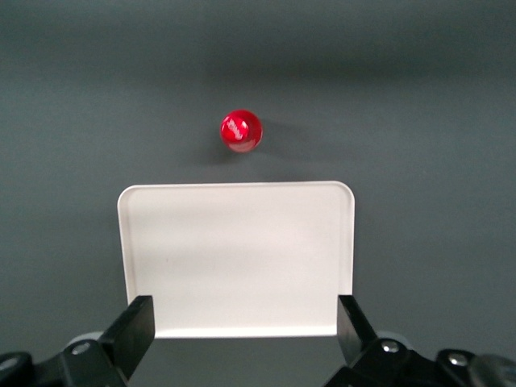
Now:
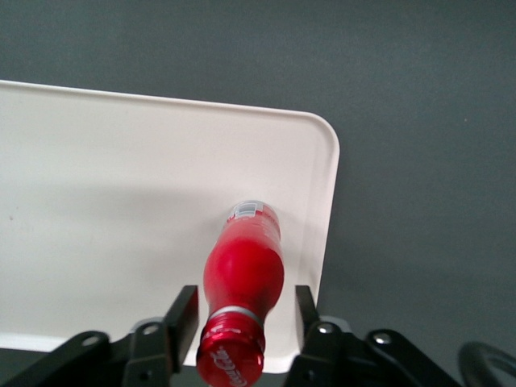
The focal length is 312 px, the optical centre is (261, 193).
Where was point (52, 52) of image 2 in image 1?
[186, 164]
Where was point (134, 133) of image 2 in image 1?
[235, 202]
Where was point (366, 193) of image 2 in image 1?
[371, 219]
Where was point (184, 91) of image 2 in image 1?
[261, 176]
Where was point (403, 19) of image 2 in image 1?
[378, 122]
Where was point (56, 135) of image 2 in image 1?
[191, 209]
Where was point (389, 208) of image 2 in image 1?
[385, 226]
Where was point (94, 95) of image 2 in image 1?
[211, 185]
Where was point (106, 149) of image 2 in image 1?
[219, 213]
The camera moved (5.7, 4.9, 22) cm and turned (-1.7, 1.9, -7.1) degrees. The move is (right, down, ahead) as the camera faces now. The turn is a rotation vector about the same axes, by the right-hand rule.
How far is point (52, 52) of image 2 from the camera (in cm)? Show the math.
Same point in image 1: (186, 164)
Lens distortion: small
With the camera's turn undone = (186, 164) rotated by (1.7, -1.9, 7.1) degrees = (179, 145)
Disparity in x = 179 - 52 = 127 px
Pixels from centre = 179 - 261 = -82 px
Depth = (focal length * move right - pixels from centre * move ahead) / disparity = (312 * 5.7 - (-82) * 22) / 127 = (1778.4 - (-1804)) / 127 = 3582.4 / 127 = 28.2 cm
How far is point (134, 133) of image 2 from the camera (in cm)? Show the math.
Same point in image 1: (235, 202)
Lens distortion: small
With the camera's turn undone = (235, 202) rotated by (1.7, -1.9, 7.1) degrees = (224, 189)
Disparity in x = 224 - 134 = 90 px
Pixels from centre = 224 - 261 = -37 px
Depth = (focal length * move right - pixels from centre * move ahead) / disparity = (312 * 5.7 - (-37) * 22) / 90 = (1778.4 - (-814)) / 90 = 2592.4 / 90 = 28.8 cm
